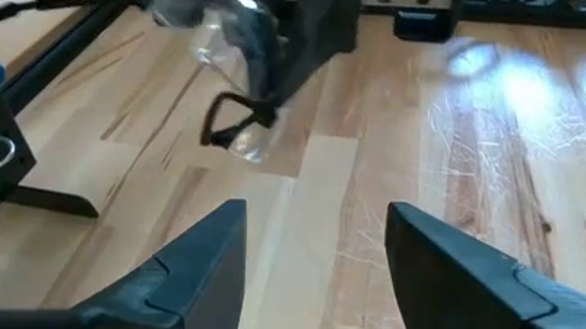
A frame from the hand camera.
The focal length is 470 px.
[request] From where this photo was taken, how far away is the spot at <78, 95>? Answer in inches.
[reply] ~17.5 inches
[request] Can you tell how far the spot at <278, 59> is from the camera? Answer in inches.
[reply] ~8.8 inches
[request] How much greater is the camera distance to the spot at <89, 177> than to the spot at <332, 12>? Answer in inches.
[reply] ~4.8 inches
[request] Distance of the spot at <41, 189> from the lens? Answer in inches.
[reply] ~13.9 inches
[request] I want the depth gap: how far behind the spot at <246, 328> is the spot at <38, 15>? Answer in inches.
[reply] ~10.9 inches
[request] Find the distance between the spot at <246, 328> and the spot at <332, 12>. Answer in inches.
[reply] ~7.1 inches
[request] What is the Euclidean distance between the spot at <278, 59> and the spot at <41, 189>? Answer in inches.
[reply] ~9.4 inches
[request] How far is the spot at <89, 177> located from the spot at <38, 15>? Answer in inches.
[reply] ~12.2 inches
